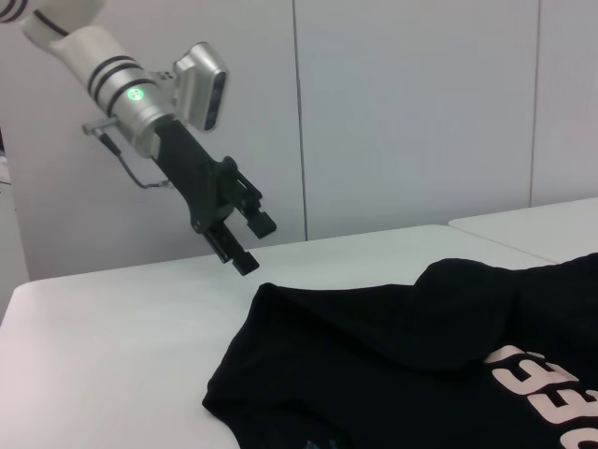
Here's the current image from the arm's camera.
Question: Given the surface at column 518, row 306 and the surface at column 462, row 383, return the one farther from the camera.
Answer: surface at column 518, row 306

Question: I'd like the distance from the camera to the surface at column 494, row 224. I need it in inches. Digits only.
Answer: 33.8

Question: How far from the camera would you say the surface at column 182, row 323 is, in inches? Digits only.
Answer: 21.4

